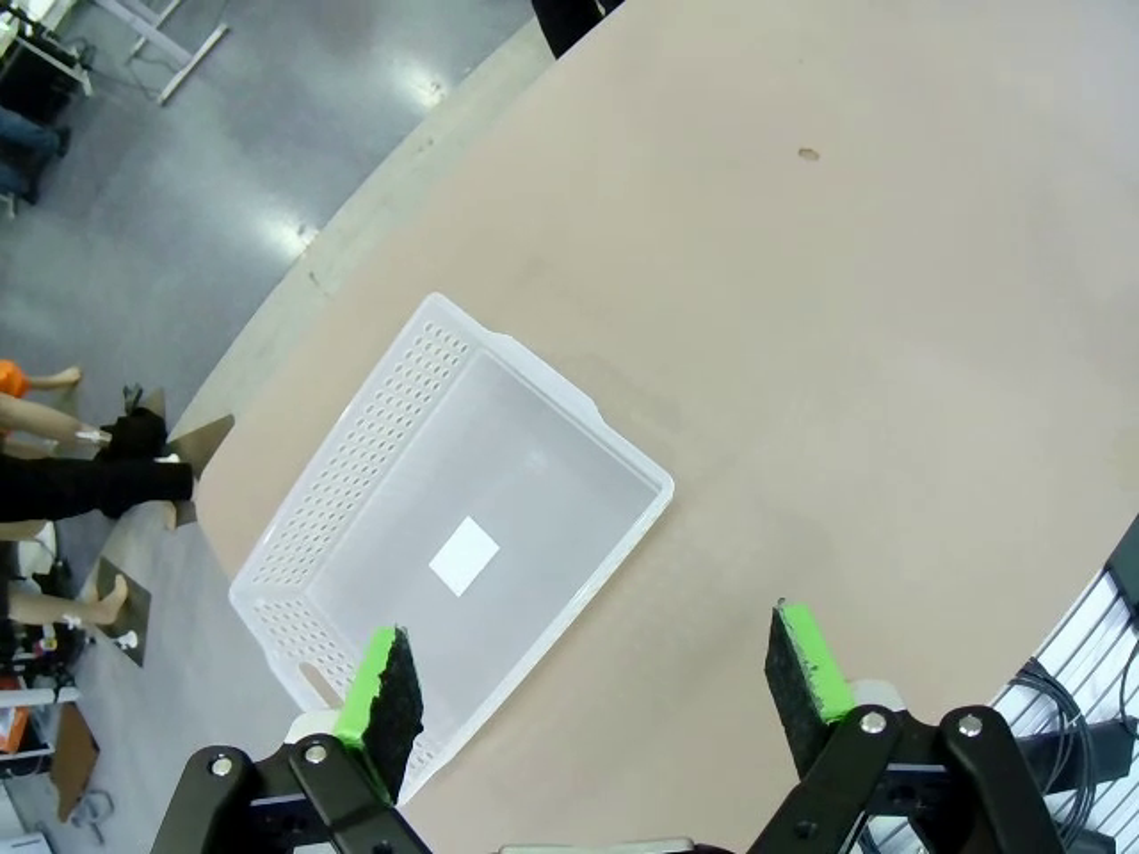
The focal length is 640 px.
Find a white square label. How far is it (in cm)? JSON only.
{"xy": [467, 557], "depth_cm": 46.7}
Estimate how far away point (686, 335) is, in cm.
44.0
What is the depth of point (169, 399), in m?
1.797
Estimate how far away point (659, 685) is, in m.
0.409
